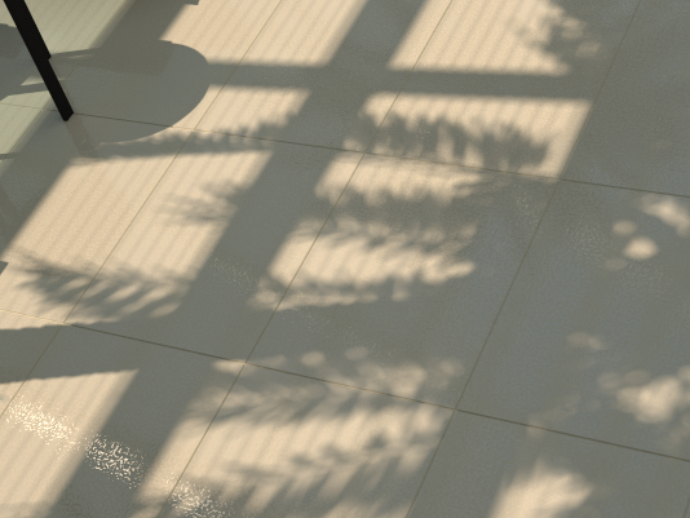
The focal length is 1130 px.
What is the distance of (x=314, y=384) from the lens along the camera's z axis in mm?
3991

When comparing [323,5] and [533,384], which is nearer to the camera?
[533,384]

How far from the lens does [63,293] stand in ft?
15.0

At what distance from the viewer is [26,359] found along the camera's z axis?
437 cm

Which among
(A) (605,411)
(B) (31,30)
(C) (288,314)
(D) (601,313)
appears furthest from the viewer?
(B) (31,30)

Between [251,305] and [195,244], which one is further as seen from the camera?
[195,244]

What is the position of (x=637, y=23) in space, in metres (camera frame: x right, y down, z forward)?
(1.22, -0.95, 5.02)

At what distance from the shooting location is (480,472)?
359 cm

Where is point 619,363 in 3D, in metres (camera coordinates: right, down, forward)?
(0.92, 0.35, 3.78)

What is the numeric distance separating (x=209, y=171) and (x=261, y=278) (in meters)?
0.71

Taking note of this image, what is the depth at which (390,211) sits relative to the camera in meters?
4.53

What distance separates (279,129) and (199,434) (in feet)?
5.21

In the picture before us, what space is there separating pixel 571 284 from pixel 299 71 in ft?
5.91

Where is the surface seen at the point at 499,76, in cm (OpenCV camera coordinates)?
(64, -74, 496)

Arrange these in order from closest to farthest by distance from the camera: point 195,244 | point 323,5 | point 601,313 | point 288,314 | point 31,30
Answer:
point 601,313
point 288,314
point 195,244
point 31,30
point 323,5

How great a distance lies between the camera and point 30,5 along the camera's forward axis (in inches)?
241

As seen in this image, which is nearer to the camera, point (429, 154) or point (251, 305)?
point (251, 305)

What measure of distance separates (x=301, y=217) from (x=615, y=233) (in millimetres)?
1225

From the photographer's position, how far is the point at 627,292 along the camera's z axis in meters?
4.00

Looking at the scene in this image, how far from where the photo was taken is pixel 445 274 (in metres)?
4.23

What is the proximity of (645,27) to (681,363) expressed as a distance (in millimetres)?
1792

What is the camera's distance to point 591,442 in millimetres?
3583

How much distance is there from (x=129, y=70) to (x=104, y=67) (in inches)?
5.6
